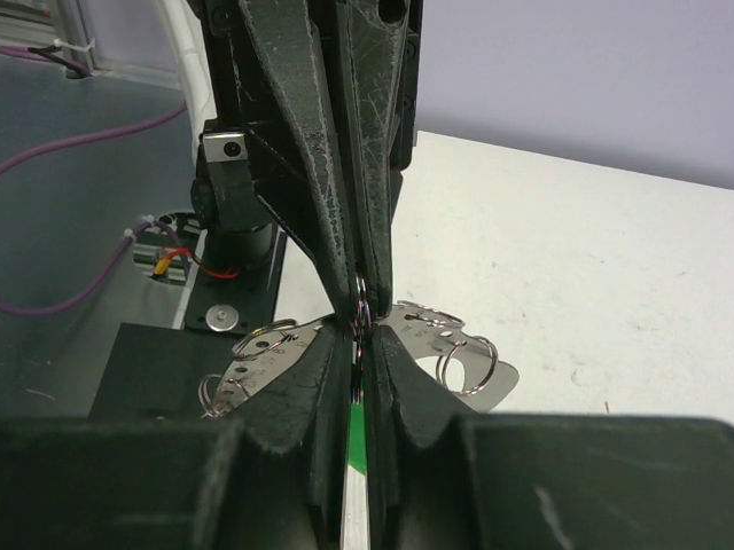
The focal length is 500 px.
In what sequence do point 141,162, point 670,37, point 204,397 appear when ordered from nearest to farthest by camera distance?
point 204,397 → point 141,162 → point 670,37

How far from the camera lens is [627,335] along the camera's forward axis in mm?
568

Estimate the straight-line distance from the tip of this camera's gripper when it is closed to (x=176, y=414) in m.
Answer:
0.318

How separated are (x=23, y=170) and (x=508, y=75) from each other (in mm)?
590

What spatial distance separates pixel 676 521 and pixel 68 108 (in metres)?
0.711

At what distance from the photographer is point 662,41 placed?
0.610 meters

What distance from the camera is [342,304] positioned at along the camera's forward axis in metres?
0.128

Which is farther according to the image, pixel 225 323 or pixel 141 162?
pixel 141 162

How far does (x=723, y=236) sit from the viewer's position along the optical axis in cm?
71.2

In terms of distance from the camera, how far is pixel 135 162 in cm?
56.6

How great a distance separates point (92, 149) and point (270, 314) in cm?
29.6

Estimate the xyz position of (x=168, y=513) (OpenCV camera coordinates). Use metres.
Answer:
(-0.012, 0.014, 0.030)

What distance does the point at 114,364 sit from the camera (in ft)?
1.390

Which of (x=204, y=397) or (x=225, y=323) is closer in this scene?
(x=204, y=397)

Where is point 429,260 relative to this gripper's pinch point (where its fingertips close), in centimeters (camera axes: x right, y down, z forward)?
(7.4, -3.4, 42.2)

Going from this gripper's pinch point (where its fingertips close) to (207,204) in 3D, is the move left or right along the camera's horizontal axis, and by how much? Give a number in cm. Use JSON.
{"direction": "left", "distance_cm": 12.7}

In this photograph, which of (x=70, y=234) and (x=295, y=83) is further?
(x=70, y=234)

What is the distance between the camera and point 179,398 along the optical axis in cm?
41.8

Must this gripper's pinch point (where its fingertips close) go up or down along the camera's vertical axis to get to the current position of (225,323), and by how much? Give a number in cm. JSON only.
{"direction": "down", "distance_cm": 2.7}

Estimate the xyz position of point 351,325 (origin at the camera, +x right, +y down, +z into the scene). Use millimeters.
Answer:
(-4, 13, 132)

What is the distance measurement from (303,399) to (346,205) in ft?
0.181

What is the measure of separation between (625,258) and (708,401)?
19.5 cm

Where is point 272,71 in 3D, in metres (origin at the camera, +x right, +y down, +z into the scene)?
(-0.024, -0.053, 0.128)

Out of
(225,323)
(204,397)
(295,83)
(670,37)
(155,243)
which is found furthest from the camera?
(670,37)

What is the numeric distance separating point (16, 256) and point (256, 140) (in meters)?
0.425

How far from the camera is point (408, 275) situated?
553 mm

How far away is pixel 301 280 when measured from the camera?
519 mm
